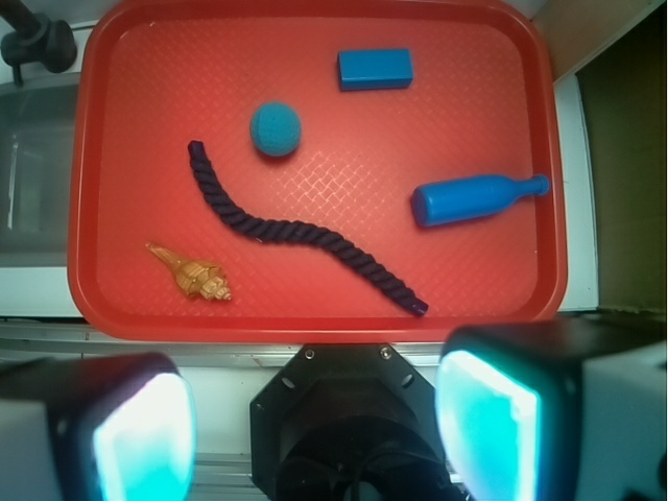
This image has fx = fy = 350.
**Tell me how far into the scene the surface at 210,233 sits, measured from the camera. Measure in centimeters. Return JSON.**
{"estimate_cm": 28.5}

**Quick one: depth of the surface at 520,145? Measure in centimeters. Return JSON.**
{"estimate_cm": 29.3}

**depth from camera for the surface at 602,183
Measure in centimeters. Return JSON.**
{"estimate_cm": 30.0}

